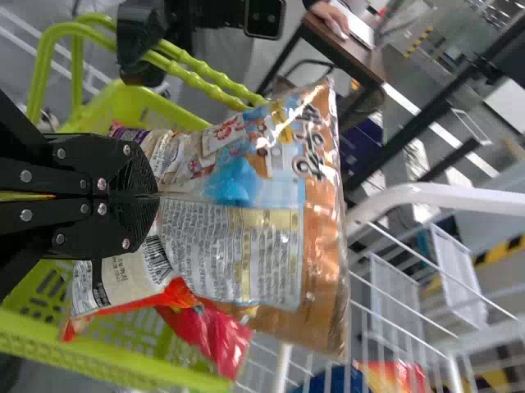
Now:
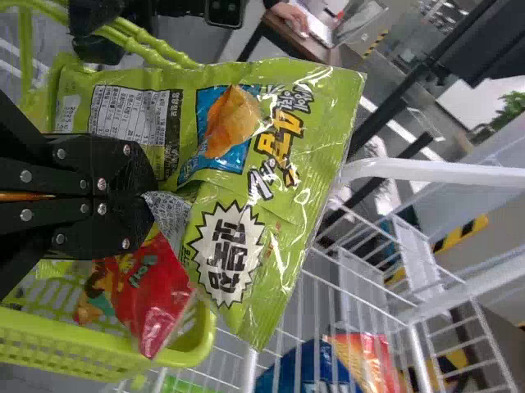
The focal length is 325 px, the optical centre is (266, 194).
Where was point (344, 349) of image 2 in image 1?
[376, 378]
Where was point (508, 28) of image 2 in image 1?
out of view
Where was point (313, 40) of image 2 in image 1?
[354, 41]
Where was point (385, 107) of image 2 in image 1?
[427, 111]
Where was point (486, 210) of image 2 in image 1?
out of view
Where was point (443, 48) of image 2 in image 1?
[496, 48]
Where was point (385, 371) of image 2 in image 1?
out of view
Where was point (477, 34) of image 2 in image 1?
out of view
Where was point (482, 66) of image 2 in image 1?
out of view
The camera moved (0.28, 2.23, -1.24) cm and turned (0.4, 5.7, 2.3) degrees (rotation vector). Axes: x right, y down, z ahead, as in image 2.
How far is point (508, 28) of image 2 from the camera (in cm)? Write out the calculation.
In image 1: out of view, so can't triangulate
Depth by eye ≈ 135.1 cm
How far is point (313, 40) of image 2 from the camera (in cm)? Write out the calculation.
In image 1: (354, 41)
Lens distortion: small
With the camera's turn undone = (354, 41) rotated by (-0.4, -5.7, -2.3) degrees = (314, 44)
Disparity in y = 44 - 40 = 4 px, too small to triangulate
Depth by eye ≈ 122.1 cm
